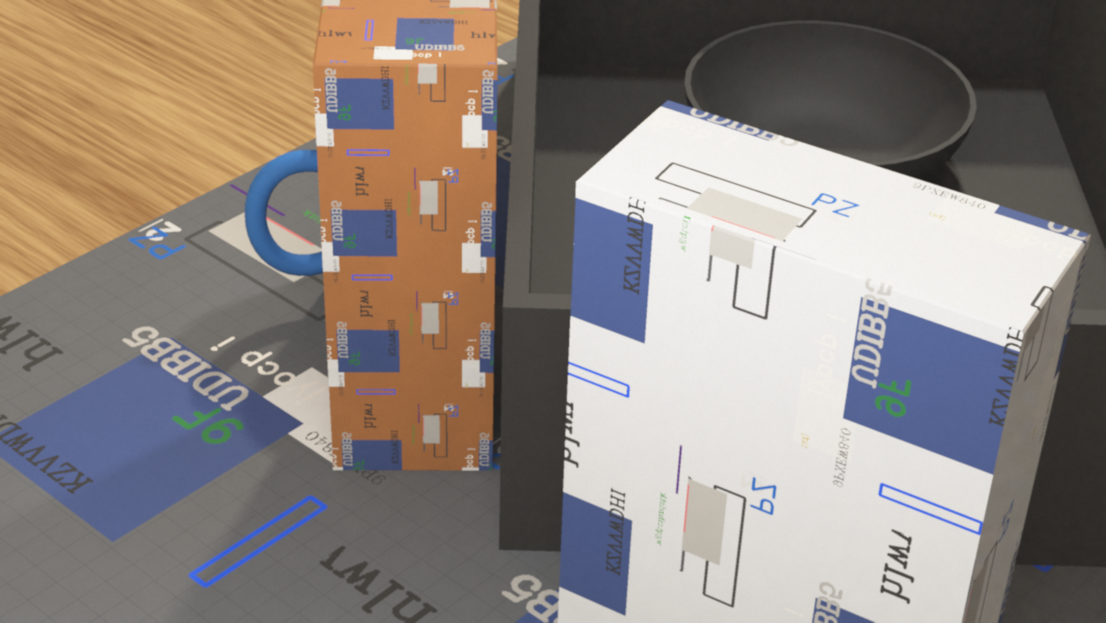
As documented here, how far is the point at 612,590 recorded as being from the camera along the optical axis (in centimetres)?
68.5

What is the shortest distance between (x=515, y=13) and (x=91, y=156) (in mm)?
591

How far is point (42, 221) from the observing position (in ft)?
6.733

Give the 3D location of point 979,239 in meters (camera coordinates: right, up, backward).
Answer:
(0.126, 0.021, -0.577)

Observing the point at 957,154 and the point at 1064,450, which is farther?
the point at 957,154

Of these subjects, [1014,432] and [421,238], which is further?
[421,238]

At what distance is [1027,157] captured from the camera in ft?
3.361

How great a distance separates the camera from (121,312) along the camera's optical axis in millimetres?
897

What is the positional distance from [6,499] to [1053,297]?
44.1 centimetres

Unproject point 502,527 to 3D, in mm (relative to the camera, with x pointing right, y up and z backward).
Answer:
(-20, -85, -770)

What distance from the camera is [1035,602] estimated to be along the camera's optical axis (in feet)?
2.499

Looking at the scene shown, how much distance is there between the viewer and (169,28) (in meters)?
2.403

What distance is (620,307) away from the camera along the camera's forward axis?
615 millimetres

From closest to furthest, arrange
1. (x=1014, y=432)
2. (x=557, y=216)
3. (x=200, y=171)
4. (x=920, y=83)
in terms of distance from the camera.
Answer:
1. (x=1014, y=432)
2. (x=557, y=216)
3. (x=920, y=83)
4. (x=200, y=171)

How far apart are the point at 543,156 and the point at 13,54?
1.491 metres

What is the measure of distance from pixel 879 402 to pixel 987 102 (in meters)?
0.531

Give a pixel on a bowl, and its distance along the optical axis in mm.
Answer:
(838, 92), 1051 mm

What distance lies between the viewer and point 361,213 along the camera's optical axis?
736mm
